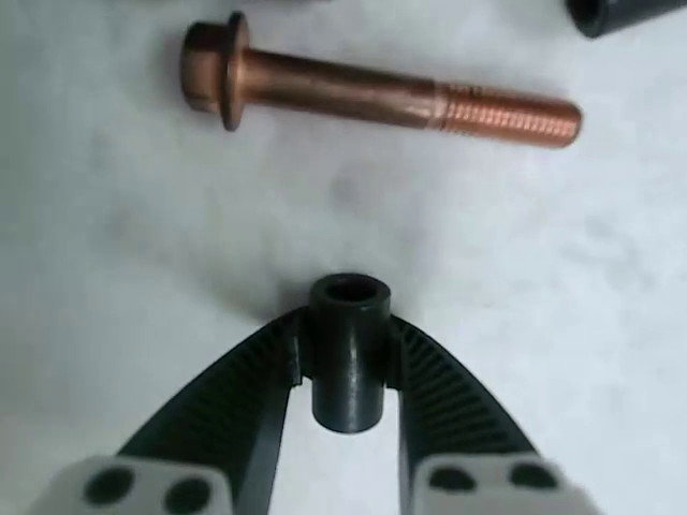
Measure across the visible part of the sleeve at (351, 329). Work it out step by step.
Real span: about 4.5 cm
Edge pixels: (351, 274), (351, 432)
Span in pixels = 432 - 274 = 158 px
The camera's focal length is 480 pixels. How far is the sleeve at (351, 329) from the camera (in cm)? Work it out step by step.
Distance from the camera = focal length * real span / span in pixels = 480 * 4.5 / 158 = 13.7 cm
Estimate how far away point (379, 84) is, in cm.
11.6
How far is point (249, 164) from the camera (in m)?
0.133
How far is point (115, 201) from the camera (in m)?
0.136
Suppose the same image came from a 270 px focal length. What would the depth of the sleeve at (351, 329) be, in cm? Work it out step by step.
Distance from the camera = focal length * real span / span in pixels = 270 * 4.5 / 158 = 7.7 cm
